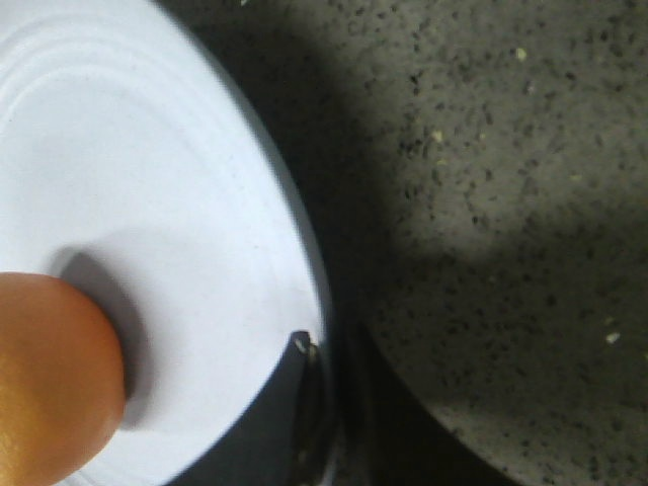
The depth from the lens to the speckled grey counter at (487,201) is 12.1 cm.
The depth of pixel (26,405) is 14.0 cm.
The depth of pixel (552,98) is 11.2 cm.
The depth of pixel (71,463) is 15.2 cm.
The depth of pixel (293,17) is 14.4 cm.
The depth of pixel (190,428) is 16.3 cm.
